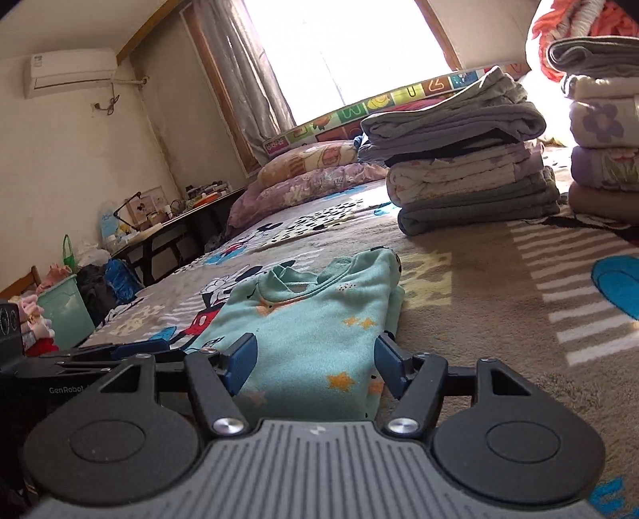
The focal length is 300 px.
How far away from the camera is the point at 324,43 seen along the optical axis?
1.430 metres

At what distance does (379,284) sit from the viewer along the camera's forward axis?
0.237m

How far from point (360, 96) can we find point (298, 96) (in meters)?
0.400

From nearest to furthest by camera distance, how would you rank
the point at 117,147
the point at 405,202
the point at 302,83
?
the point at 405,202 < the point at 302,83 < the point at 117,147

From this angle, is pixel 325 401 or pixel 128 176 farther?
pixel 128 176

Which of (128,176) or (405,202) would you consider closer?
(405,202)

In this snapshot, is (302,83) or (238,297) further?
(302,83)

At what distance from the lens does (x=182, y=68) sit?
179.8 centimetres

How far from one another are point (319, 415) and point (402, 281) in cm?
21.0

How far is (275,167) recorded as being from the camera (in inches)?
59.12

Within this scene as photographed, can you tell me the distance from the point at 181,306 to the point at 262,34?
1888mm

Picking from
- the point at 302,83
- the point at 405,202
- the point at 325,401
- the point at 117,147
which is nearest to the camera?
the point at 325,401

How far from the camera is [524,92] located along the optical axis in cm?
27.8

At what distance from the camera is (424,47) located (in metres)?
1.256

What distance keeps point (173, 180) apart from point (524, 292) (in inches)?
103.62

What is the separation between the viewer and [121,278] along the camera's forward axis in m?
1.304

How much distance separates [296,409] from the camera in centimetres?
15.1

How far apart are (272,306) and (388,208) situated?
0.476 m

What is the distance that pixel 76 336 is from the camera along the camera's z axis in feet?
3.323

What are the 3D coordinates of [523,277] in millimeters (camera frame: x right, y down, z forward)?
(191, 8, 225)

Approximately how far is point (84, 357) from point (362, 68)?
6.008 feet

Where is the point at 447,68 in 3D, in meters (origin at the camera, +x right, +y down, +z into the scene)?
(0.739, -1.130, 1.272)

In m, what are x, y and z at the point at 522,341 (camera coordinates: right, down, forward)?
(0.141, 0.050, 0.163)
